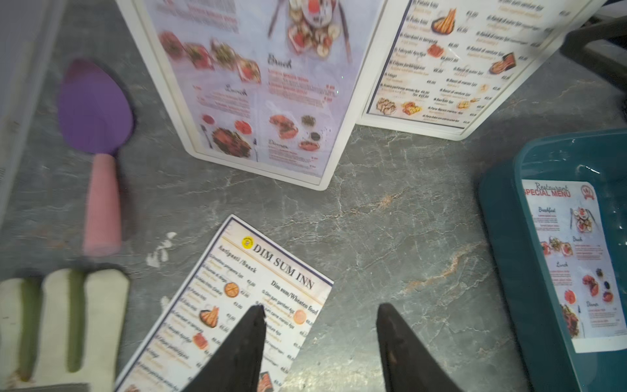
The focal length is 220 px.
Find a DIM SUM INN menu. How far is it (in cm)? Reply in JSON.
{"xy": [245, 272], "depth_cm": 24.3}
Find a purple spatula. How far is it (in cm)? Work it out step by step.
Pixel: (94, 110)
Opposite edges: (84, 59), (120, 248)
Apparent size = sqrt((120 - 84)**2 + (248 - 59)**2) = 192 px
Physical size ~ 21.2 cm
Depth = focal length * physical size / apparent size = 220 * 21.2 / 192 = 24.3 cm
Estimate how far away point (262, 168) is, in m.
0.262
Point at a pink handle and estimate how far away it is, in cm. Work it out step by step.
Pixel: (103, 225)
Opposite edges: (101, 256), (109, 155)
Apparent size = sqrt((109 - 101)**2 + (256 - 155)**2) = 101 px
Physical size ~ 10.2 cm
Depth = focal length * physical size / apparent size = 220 * 10.2 / 101 = 22.2 cm
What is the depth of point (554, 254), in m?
0.297
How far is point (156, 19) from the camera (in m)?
0.137
